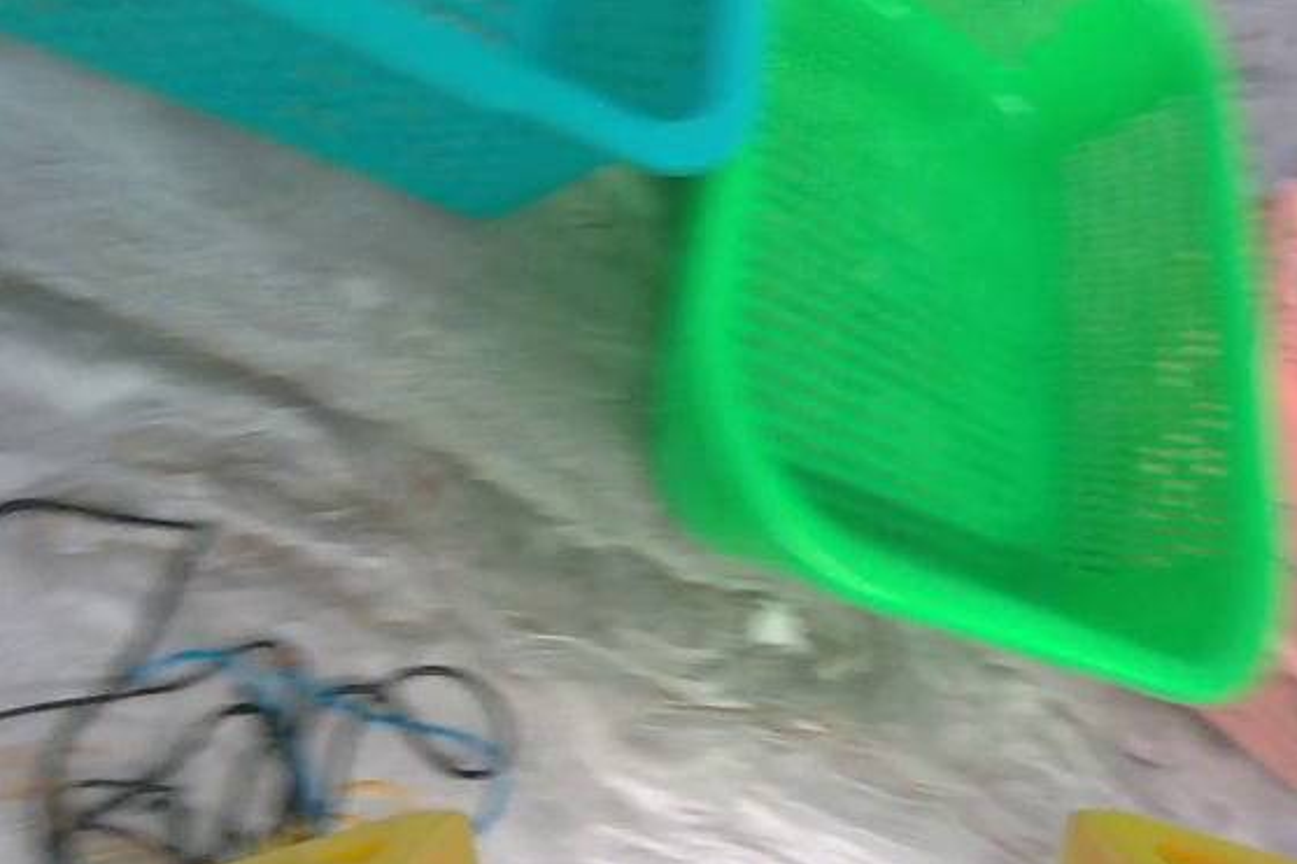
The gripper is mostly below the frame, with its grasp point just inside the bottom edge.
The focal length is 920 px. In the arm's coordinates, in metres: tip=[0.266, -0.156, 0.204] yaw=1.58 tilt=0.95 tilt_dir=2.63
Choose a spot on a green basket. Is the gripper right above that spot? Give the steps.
Green basket: at (967, 399)
Where the gripper would land: (358, 848)
Error right in the picture ≈ 0.237 m
Error up in the picture ≈ 0.194 m
Picture right, in the arm's axes = (cos(yaw), sin(yaw)) = (cos(1.58), sin(1.58)) = (-0.009, 1.000)
Picture up, in the arm's axes = (-sin(yaw), cos(yaw)) = (-1.000, -0.009)
Move = error right · picture right + error up · picture up = 0.237 · (-0.009, 1.000) + 0.194 · (-1.000, -0.009) = (-0.196, 0.235) m
Target = tip + move = (0.266, -0.156) + (-0.196, 0.235) = (0.070, 0.079) m
Length of the move = √((-0.196)² + 0.235²) = 0.306 m
Lined up (within 0.02 m)? 0.306 ≥ 0.02, so no
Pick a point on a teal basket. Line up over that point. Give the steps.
Teal basket: at (471, 85)
Where the gripper would land: (358, 848)
Error right in the picture ≈ -0.021 m (measured parallel to the ground, though from here the point appears right of the landing spot)
Error up in the picture ≈ 0.157 m
Picture right, in the arm's axes = (cos(yaw), sin(yaw)) = (cos(1.58), sin(1.58)) = (-0.009, 1.000)
Picture up, in the arm's axes = (-sin(yaw), cos(yaw)) = (-1.000, -0.009)
Move = error right · picture right + error up · picture up = -0.021 · (-0.009, 1.000) + 0.157 · (-1.000, -0.009) = (-0.157, -0.022) m
Target = tip + move = (0.266, -0.156) + (-0.157, -0.022) = (0.109, -0.178) m
Length of the move = √((-0.157)² + (-0.022)²) = 0.159 m
Lined up to begin with (within 0.02 m)? 0.159 ≥ 0.02, so no
